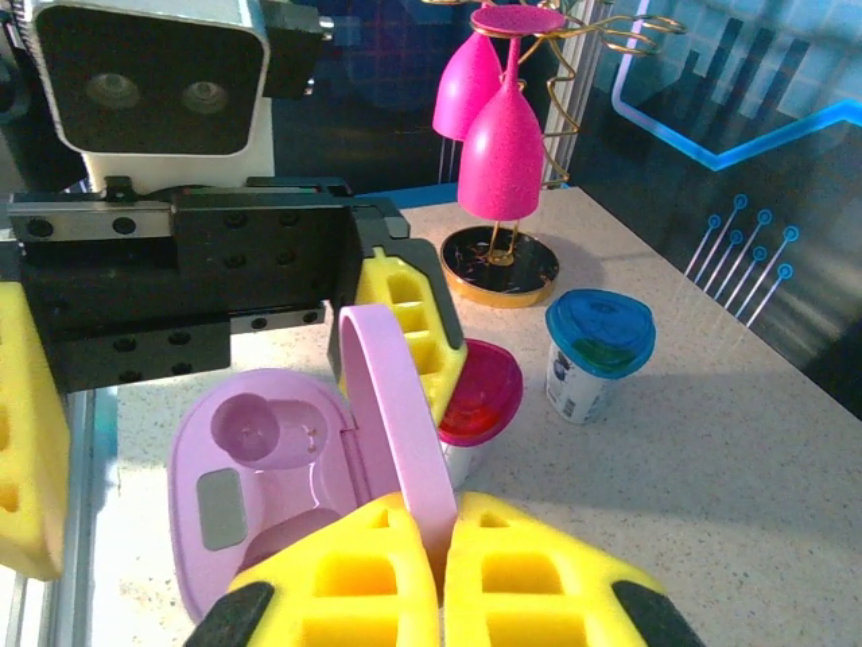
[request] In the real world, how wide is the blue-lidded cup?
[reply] About 9 cm, judging by the image.
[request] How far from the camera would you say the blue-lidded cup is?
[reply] About 47 cm.
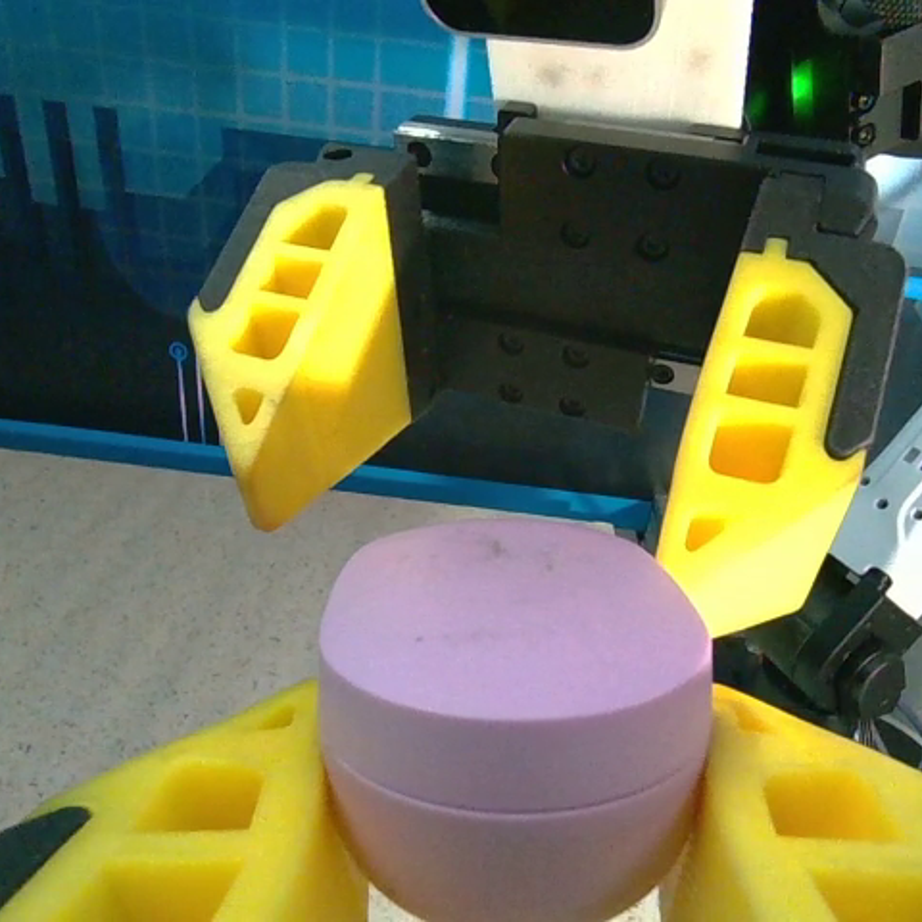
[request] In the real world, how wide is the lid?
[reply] About 3 cm, judging by the image.
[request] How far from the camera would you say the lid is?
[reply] About 6 cm.
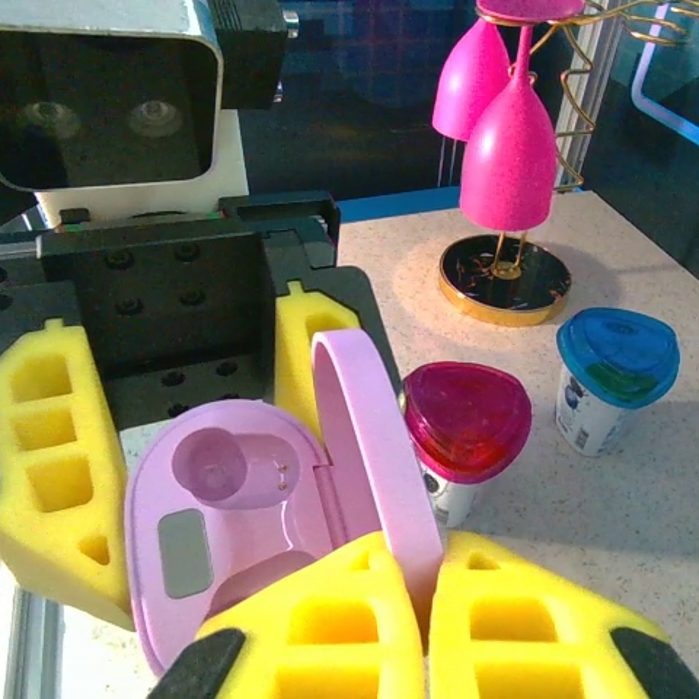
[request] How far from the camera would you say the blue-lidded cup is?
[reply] About 45 cm.
